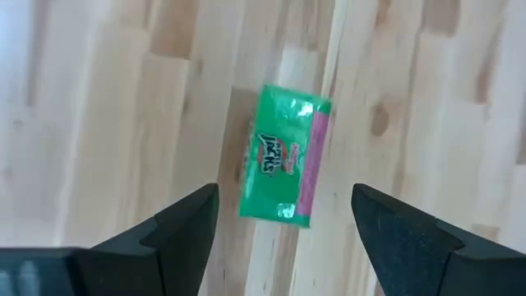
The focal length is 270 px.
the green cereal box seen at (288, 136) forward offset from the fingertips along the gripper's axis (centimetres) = 4
